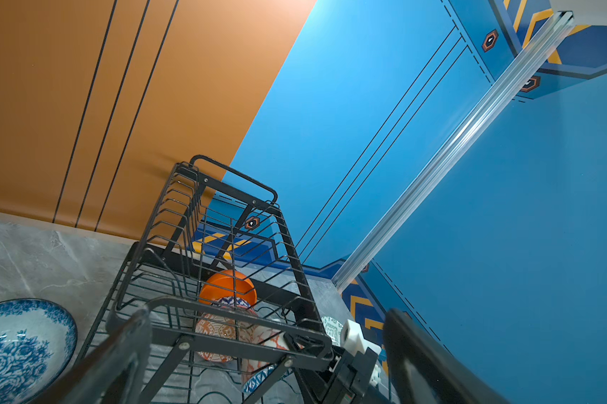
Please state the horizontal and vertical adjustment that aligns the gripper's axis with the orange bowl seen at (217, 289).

Left 9 cm / down 28 cm.

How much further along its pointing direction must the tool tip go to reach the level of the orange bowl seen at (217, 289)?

26 cm.

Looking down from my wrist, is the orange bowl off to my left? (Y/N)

Y.

